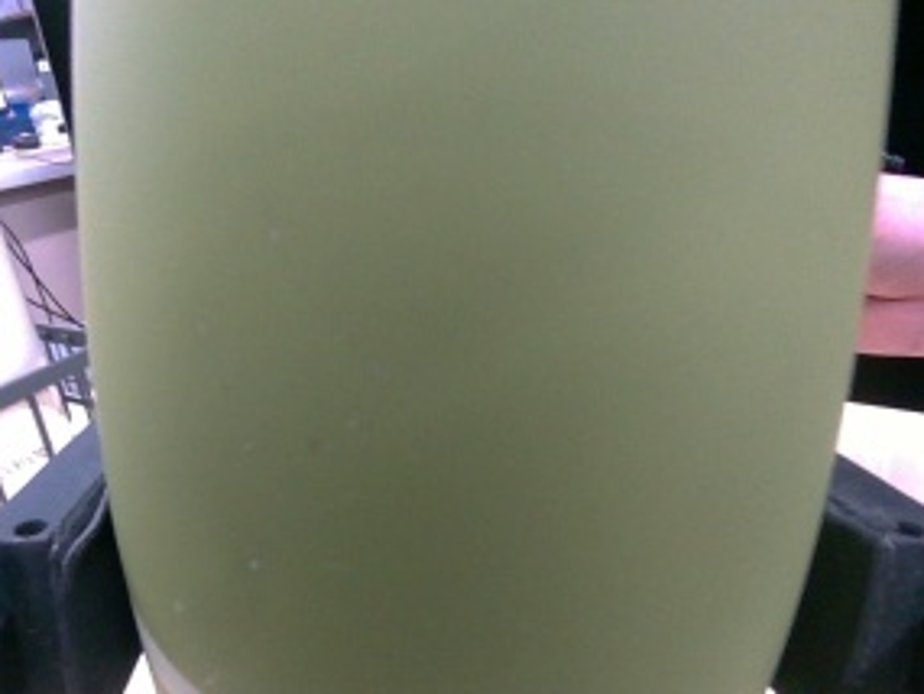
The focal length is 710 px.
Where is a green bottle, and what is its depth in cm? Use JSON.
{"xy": [481, 325], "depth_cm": 4.5}
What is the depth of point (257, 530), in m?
0.055
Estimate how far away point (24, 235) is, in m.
1.592
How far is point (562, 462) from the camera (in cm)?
4.8
